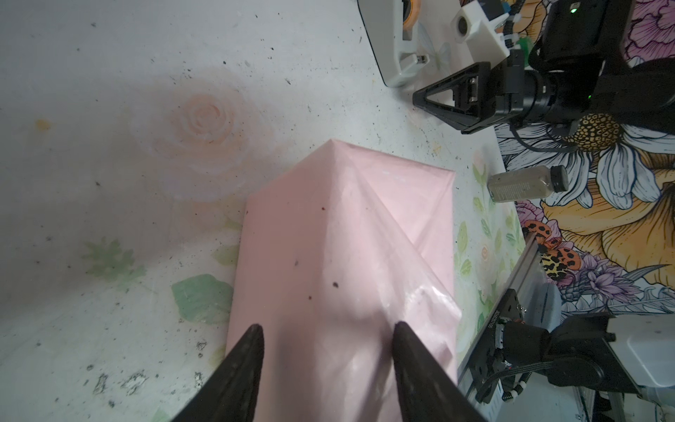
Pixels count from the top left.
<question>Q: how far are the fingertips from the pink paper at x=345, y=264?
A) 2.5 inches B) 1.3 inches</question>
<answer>B) 1.3 inches</answer>
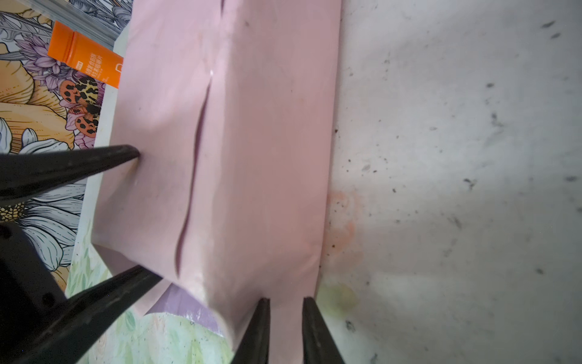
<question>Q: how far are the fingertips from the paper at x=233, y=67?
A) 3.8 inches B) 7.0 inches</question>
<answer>A) 3.8 inches</answer>
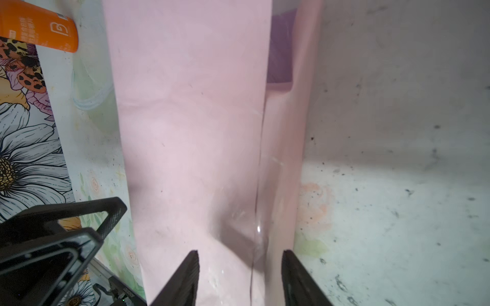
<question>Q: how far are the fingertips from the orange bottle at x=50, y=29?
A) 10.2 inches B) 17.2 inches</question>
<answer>B) 17.2 inches</answer>
